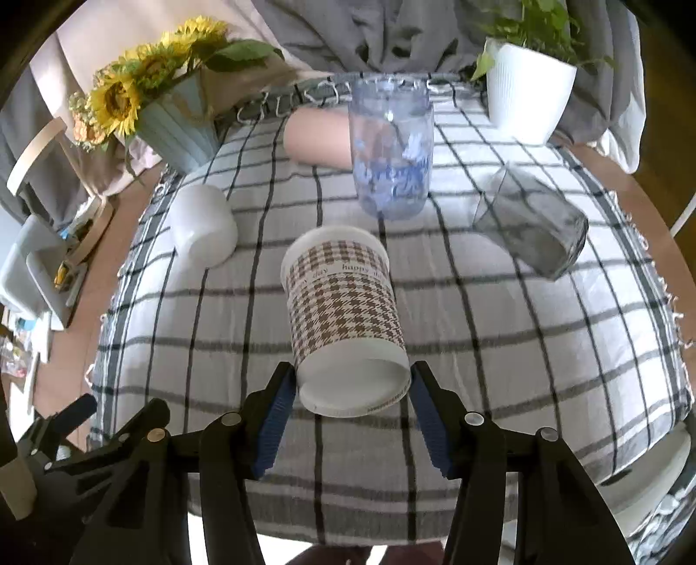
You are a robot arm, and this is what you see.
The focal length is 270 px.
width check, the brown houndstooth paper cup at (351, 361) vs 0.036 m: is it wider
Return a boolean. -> True
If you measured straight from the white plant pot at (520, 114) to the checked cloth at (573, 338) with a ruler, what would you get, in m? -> The distance is about 0.314 m.
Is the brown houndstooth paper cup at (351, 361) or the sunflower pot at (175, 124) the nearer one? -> Going with the brown houndstooth paper cup.
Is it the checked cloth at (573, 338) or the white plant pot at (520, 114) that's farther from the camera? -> My answer is the white plant pot.
